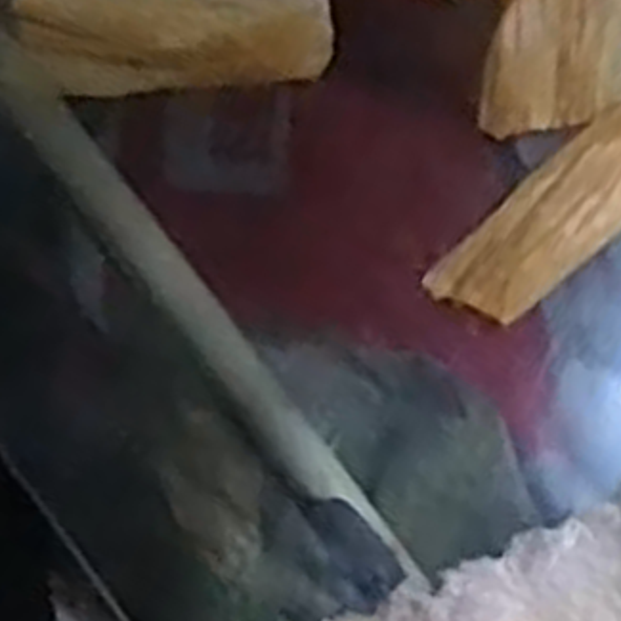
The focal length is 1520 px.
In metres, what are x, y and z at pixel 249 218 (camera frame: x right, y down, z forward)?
(-0.024, -0.036, 0.593)

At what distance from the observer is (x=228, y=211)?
59.6 centimetres

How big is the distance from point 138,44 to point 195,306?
10.6 cm

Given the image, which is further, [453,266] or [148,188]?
[148,188]

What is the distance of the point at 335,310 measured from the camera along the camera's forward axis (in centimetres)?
58.4

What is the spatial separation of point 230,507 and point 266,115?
152 millimetres

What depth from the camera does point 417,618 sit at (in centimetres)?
32.6

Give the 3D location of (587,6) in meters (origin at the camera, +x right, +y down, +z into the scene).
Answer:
(0.063, -0.070, 0.356)

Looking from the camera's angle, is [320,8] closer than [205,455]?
Yes

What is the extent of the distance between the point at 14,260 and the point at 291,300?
13.3 centimetres

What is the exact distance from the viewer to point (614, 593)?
1.082 feet

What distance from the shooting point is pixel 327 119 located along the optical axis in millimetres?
583

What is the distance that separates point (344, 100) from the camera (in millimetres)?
582

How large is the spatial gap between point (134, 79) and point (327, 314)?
241 mm

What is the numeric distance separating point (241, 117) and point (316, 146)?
0.03m

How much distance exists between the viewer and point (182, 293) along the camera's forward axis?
43.4 cm

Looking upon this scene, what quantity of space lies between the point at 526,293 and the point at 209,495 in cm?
27.1

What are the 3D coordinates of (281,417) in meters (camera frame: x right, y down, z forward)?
(-0.008, 0.030, 0.435)

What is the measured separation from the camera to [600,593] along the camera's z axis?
0.33 metres

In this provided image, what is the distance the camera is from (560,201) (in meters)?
0.34

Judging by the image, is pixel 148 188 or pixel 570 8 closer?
pixel 570 8
